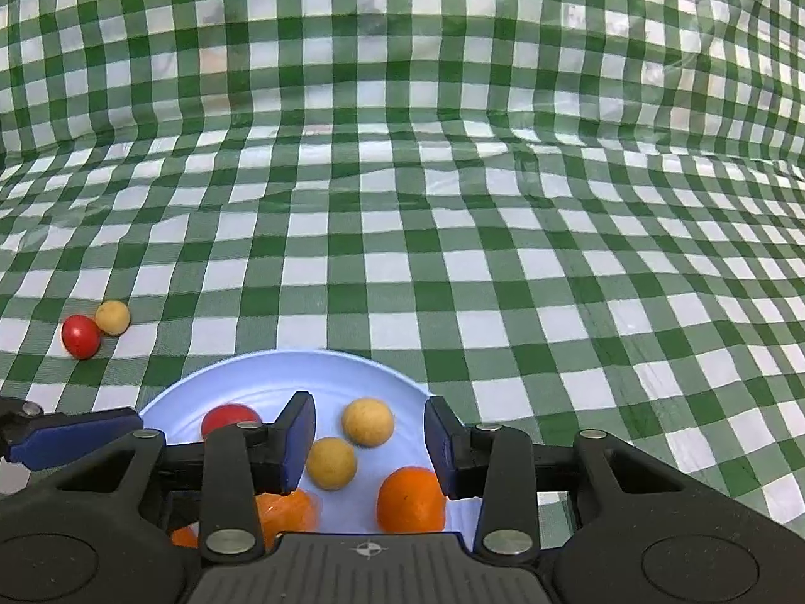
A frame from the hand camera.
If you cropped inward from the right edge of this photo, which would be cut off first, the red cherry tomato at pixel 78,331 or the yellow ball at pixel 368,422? the yellow ball
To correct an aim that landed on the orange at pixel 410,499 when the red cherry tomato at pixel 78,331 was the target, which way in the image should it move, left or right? left
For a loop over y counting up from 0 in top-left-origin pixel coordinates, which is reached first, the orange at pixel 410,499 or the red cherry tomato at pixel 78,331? the red cherry tomato
